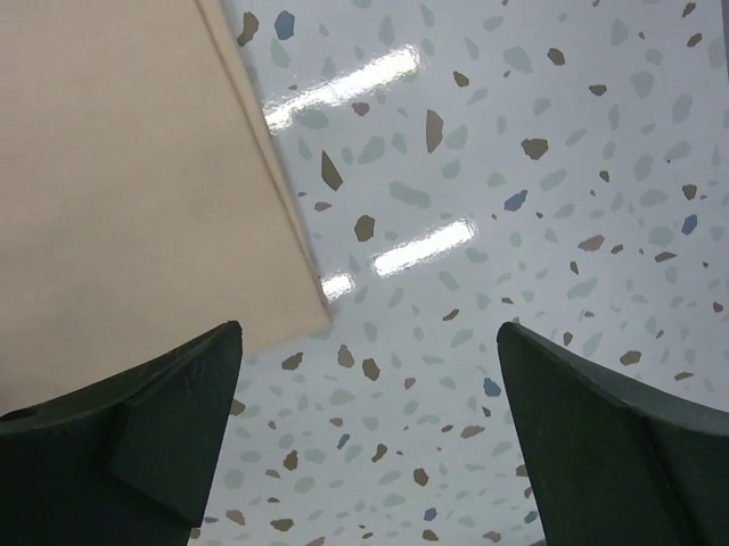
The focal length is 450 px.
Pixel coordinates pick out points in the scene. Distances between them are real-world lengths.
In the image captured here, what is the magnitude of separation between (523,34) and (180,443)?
0.31 metres

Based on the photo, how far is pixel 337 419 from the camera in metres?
0.36

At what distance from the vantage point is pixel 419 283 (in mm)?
333

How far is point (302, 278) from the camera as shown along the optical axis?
1.050 ft

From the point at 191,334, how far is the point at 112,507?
0.856 ft

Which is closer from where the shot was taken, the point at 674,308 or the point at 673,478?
the point at 673,478

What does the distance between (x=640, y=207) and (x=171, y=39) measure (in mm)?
343

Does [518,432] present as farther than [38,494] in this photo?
Yes

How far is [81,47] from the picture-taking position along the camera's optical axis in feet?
0.85

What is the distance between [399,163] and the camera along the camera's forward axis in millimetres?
304

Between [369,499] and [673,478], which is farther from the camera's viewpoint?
[369,499]

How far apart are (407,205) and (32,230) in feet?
0.81

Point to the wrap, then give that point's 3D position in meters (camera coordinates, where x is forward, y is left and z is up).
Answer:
[115,171], at (0.282, 0.164, 0.069)

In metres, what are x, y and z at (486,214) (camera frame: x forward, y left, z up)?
(0.323, -0.082, 0.047)

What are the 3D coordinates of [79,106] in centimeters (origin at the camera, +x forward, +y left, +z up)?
(26.8, 17.8, 10.5)

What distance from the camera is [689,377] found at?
395 millimetres

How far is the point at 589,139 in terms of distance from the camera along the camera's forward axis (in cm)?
31.5

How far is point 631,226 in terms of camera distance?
34.1 cm
